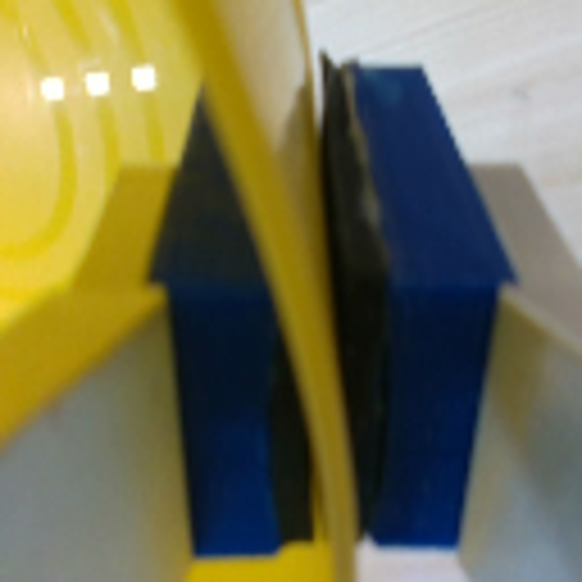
| depth reading for the surface at [547, 161] | 22.1 cm |
| the surface at [493, 56] distance to camera | 20.2 cm |
| farther one between the surface at [452, 106] and the surface at [434, 556] | The surface at [434, 556] |
| the surface at [466, 43] depth | 20.0 cm |
| the surface at [534, 138] camera depth | 21.6 cm |
